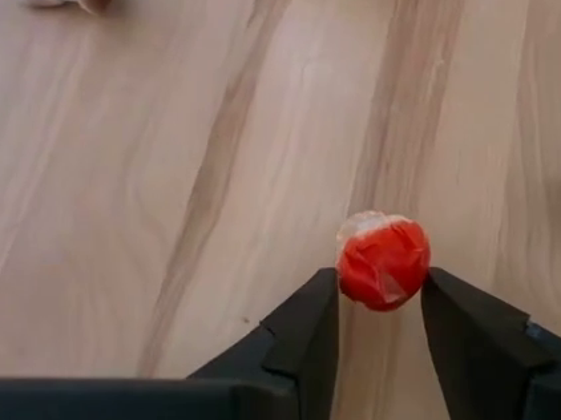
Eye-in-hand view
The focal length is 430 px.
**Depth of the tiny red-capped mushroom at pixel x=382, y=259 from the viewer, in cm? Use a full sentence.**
In this image, the depth of the tiny red-capped mushroom at pixel x=382, y=259 is roughly 9.6 cm.

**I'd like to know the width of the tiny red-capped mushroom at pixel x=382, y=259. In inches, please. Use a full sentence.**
A grasp on the tiny red-capped mushroom at pixel x=382, y=259 requires a jaw opening of about 0.8 in.

